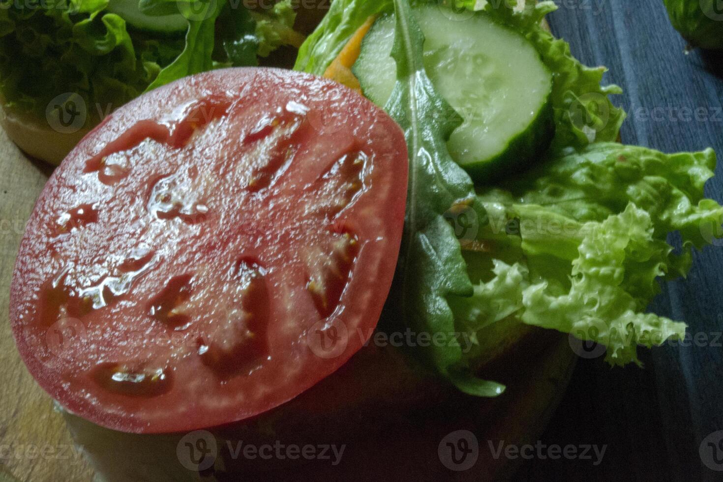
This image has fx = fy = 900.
Could you tell me the width of the tomato slice located at column 210, row 251, in cm?
7.5

Please estimate the real-world length of the cucumber slice located at column 473, row 85, taking its longest visible dimension. In cm, please.
4.2

